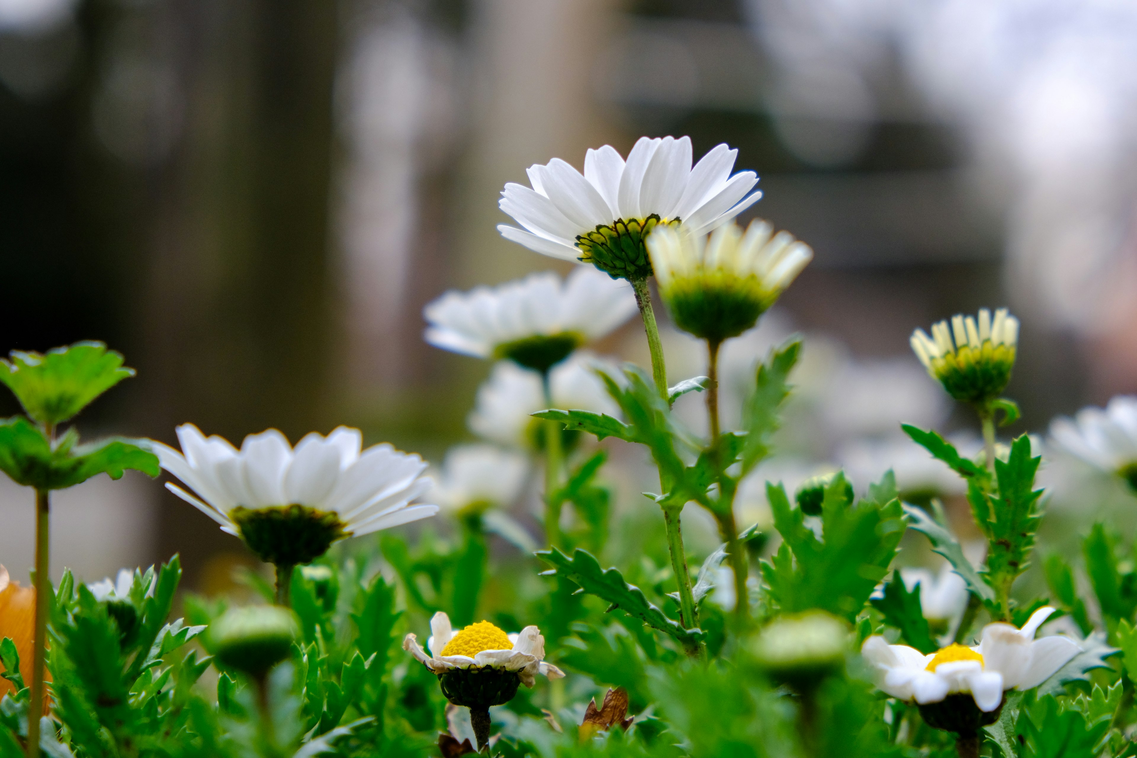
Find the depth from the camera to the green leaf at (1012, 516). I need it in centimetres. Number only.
15.0

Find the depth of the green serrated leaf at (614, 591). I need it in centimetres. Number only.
14.0

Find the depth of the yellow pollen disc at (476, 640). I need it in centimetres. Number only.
15.0

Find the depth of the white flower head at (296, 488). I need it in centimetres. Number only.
14.7

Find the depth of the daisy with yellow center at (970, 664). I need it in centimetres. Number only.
12.8

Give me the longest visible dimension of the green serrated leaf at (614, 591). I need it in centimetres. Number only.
2.1

